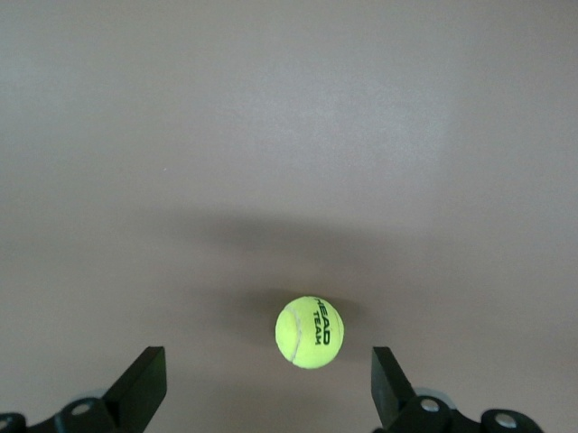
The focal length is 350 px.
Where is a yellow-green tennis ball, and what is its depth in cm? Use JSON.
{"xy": [310, 325], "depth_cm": 31.4}
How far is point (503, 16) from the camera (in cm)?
31.6
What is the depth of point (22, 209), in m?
0.368
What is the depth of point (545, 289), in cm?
35.1
